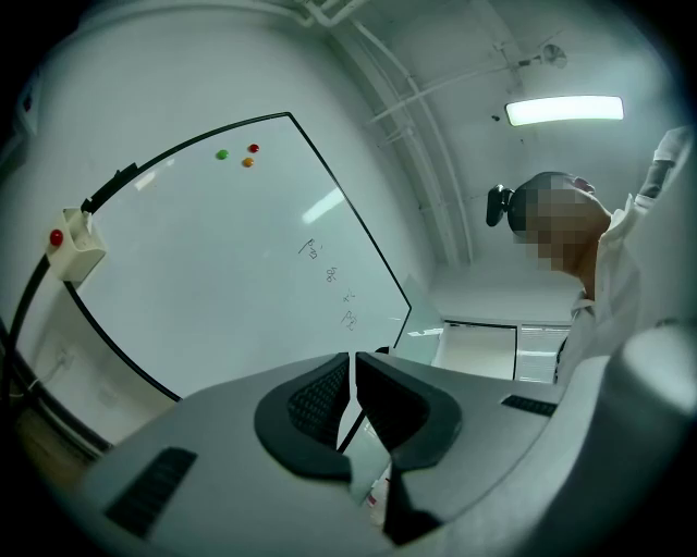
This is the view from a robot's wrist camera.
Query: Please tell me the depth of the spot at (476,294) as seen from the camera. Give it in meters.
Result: Around 1.977 m
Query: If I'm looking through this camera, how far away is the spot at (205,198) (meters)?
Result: Around 0.320 m
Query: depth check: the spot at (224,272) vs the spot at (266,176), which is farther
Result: The spot at (266,176)
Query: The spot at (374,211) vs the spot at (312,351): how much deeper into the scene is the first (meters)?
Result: Around 0.889 m
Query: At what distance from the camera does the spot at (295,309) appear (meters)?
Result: Around 0.492 m
